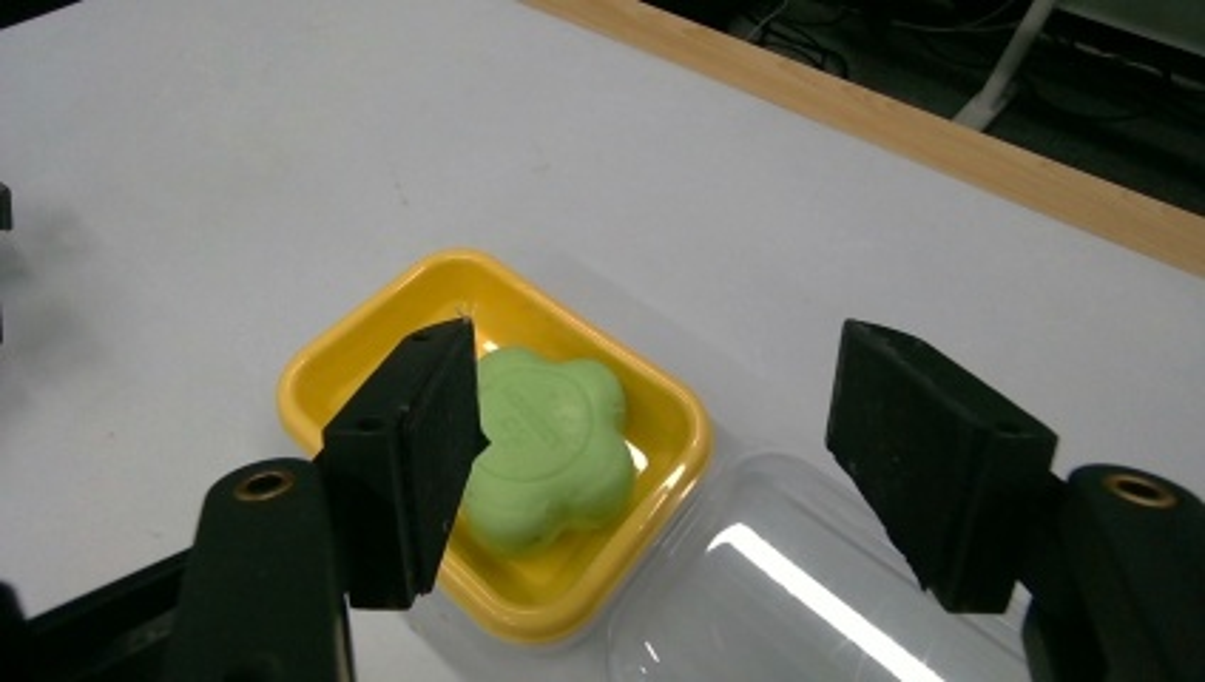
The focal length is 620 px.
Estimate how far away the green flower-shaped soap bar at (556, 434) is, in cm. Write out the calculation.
Actual size ~ 5.6 cm
Endpoints: (543, 544), (565, 361)
Apparent size = sqrt((565 - 543)**2 + (544 - 361)**2) = 184 px
Depth = focal length * actual size / apparent size = 620 * 5.6 / 184 = 18.9 cm
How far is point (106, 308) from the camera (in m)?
0.267
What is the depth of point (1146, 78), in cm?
156.1
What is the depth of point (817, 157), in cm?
32.2
